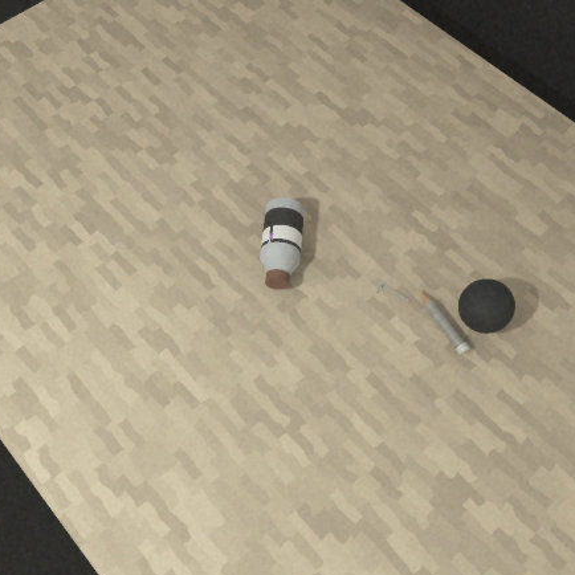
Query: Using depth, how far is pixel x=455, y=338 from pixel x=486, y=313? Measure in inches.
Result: 2.1
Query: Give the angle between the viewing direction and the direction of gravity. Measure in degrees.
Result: 28
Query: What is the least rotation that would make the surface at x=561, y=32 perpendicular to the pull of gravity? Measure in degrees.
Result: 90
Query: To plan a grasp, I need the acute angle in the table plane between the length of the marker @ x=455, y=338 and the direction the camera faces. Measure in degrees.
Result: 28
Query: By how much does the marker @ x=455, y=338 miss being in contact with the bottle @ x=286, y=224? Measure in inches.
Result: 6.2
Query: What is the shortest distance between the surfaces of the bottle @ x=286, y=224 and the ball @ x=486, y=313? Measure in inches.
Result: 8.0
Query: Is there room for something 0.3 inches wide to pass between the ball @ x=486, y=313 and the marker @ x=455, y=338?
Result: Yes
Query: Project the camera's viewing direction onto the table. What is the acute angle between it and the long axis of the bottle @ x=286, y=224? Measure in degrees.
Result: 8
